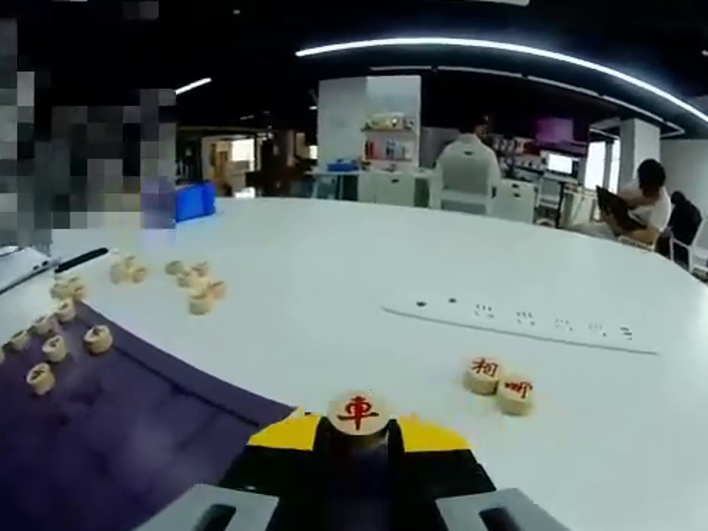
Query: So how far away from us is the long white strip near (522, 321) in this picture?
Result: It's 247 millimeters away.
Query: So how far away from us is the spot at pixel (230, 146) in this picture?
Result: It's 4722 millimeters away.
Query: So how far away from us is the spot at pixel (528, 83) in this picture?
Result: It's 3943 millimeters away.
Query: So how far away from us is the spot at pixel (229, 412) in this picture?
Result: It's 147 millimeters away.
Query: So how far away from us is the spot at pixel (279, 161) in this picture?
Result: It's 5063 millimeters away.
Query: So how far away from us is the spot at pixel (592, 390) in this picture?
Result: It's 152 millimeters away.
